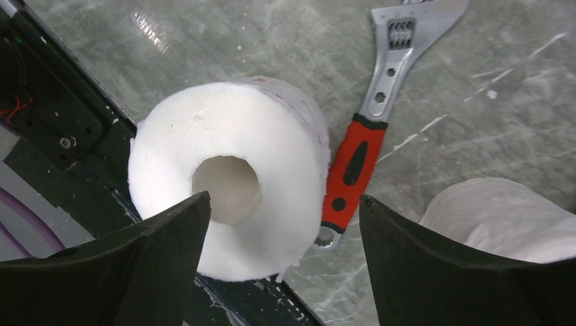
Prompt: You're trying to reach the plain white roll at (231, 140). Move left or right? Answer in a sentence.
Response: I'd say left.

Prompt: Looking at this frame, how far are the fingertips from the orange handle at (352, 166)? Tell me briefly.
Response: 115 mm in a straight line.

Prompt: Are the gripper fingertips closer than 200 mm to the red-handled adjustable wrench at (411, 24)? (yes/no)
Response: Yes

